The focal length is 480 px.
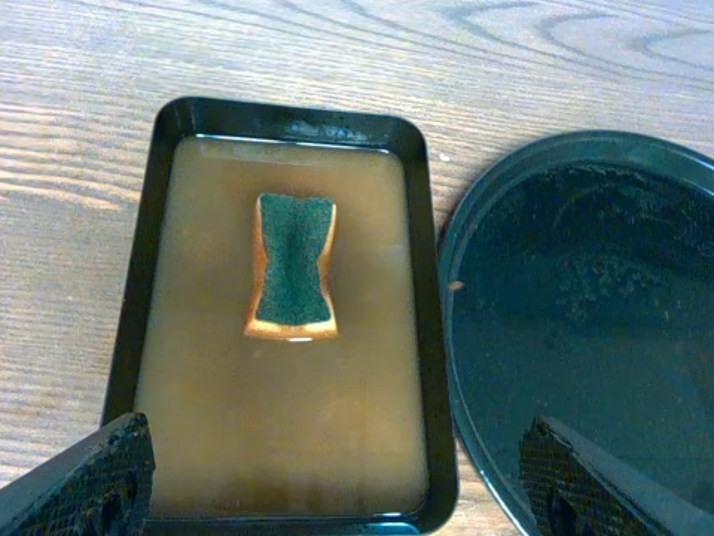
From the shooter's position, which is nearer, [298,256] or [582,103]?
[298,256]

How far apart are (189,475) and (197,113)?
23.6 centimetres

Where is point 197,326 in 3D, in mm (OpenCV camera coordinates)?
(-101, 37, 300)

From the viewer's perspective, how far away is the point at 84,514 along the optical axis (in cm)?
7.3

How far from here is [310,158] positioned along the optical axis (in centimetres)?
36.4

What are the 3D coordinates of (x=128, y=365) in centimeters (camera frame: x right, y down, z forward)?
(-12.7, 5.4, 26.4)

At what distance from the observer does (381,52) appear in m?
0.43

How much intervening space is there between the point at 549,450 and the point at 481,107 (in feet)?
1.27

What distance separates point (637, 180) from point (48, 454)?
47.2 centimetres

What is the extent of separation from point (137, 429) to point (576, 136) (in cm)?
41.1

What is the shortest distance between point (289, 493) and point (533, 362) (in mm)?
181

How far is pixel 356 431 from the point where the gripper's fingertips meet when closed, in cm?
20.8

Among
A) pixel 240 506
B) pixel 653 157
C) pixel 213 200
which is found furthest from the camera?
pixel 653 157

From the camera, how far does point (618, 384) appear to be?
33.8 centimetres

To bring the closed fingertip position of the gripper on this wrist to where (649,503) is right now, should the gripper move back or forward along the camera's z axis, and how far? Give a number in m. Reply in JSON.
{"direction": "back", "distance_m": 0.032}

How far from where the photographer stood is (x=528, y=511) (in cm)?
28.3

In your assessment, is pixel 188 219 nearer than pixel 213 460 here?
No

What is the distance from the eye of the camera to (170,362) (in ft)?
0.94

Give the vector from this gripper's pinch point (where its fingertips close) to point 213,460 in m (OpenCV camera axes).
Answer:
(-0.077, 0.076, 0.176)

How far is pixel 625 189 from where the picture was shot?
40.9 cm

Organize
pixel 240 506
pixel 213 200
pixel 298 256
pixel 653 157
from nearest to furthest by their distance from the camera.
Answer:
1. pixel 240 506
2. pixel 298 256
3. pixel 213 200
4. pixel 653 157

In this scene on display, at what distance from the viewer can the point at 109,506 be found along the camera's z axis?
0.263 ft

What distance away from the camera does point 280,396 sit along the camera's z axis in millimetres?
293

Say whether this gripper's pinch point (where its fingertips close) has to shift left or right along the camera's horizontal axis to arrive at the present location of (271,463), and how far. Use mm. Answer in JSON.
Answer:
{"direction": "left", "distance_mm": 45}

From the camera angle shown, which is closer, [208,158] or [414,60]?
[208,158]

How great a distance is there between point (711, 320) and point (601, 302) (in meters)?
0.09

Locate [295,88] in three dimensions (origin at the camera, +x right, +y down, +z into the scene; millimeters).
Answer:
(-51, -148, 396)
